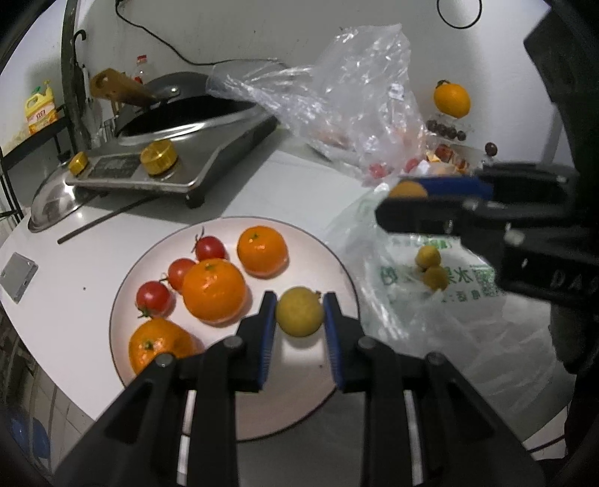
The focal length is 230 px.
Depth-wise, which is further back, the printed plastic bag @ (458, 328) or the lemon @ (300, 311)?
The printed plastic bag.
How wide must the gripper open to fit around the lemon @ (300, 311)?
About 0.9 in.
At what distance from the camera does the white plate appear?
It's 4.8 in away.
